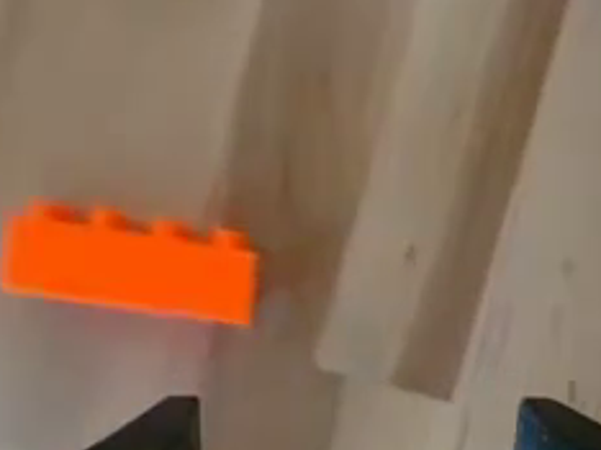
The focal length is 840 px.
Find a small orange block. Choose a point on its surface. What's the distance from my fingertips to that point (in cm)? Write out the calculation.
Where the fingertips would meet: pixel (373, 440), depth ≈ 11.0 cm
Small orange block: pixel (163, 271), depth ≈ 21.5 cm
Ahead = object depth - fingertip depth = 21.5 - 11.0 = 10.5 cm
Right of the fingertips ≈ -4.4 cm
Down from the fingertips ≈ -2.5 cm
Straight-line distance = sqrt(ahead^2 + right^2 + down^2) = sqrt(10.5^2 + (-4.4)^2 + (-2.5)^2) = 11.7 cm
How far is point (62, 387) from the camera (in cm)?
24.5
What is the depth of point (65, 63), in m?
0.24
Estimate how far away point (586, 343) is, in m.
0.26
